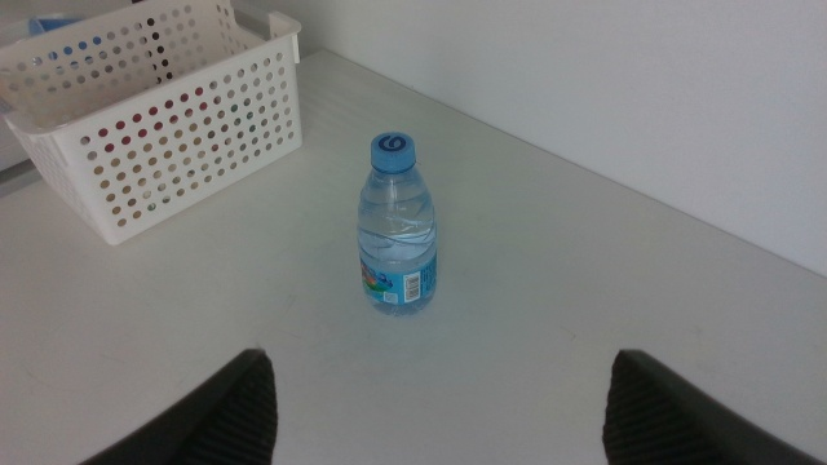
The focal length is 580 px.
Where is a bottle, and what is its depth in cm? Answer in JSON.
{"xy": [397, 226], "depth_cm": 43.6}
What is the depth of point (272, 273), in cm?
55.2
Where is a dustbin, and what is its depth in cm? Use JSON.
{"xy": [169, 129], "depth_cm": 54.5}
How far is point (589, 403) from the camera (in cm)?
45.1
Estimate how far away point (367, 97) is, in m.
0.78
